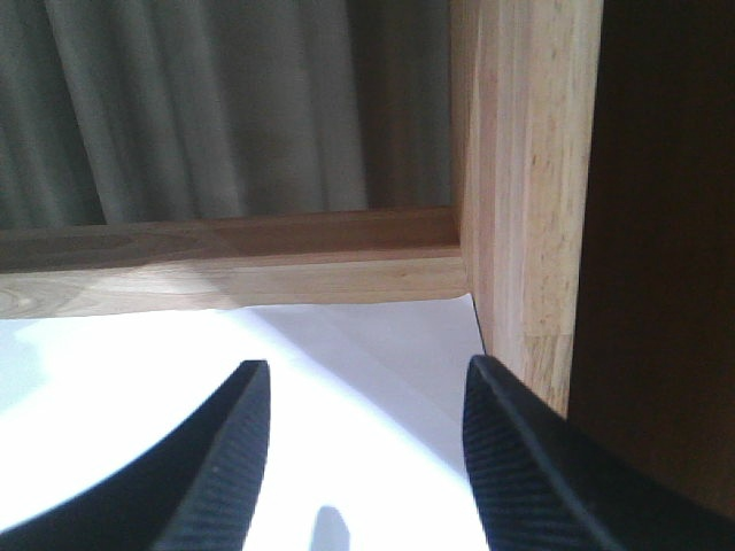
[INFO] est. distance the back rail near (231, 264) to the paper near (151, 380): 120 mm
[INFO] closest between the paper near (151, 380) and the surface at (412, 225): The paper near (151, 380)
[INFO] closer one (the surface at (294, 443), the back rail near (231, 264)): The surface at (294, 443)
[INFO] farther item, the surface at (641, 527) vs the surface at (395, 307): The surface at (395, 307)
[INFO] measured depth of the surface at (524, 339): 186 mm
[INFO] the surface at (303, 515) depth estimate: 216 mm
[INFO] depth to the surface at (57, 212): 603 mm
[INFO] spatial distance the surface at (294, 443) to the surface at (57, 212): 484 mm
